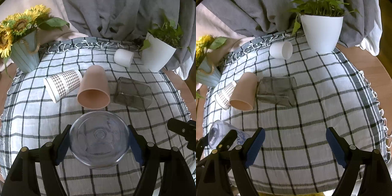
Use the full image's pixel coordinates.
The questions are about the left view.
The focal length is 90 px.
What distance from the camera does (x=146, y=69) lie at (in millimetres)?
353

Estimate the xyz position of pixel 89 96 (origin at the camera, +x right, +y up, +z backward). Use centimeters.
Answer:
(-2.2, 0.3, -23.5)

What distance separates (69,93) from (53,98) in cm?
5.7

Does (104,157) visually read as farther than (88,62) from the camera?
No

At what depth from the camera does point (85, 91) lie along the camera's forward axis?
0.742ft

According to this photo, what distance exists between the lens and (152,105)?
0.829ft

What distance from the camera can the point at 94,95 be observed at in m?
0.241

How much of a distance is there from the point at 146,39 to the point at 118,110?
29.8 cm

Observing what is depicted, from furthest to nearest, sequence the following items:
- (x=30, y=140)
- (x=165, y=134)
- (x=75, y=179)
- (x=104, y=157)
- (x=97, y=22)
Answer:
(x=97, y=22), (x=165, y=134), (x=30, y=140), (x=75, y=179), (x=104, y=157)

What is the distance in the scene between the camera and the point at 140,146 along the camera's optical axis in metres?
0.069

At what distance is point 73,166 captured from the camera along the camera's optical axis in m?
0.155

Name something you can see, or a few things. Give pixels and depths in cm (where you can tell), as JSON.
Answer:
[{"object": "checked cloth", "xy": [29, 117], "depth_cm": 20.4}, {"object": "gingham paper cup", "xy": [63, 84], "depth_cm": 20.8}, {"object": "clear plastic cup", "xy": [99, 139]}, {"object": "white cup", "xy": [124, 58], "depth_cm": 30.1}, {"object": "pink cup", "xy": [94, 89]}, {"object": "smoky glass", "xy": [132, 93]}]

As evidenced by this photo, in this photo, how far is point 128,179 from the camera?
0.461 feet

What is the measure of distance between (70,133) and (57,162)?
42mm

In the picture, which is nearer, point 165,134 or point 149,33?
point 165,134

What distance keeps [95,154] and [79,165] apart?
0.394 feet

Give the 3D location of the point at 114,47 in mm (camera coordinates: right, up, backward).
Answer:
(82, 260, -416)

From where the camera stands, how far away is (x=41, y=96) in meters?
0.243
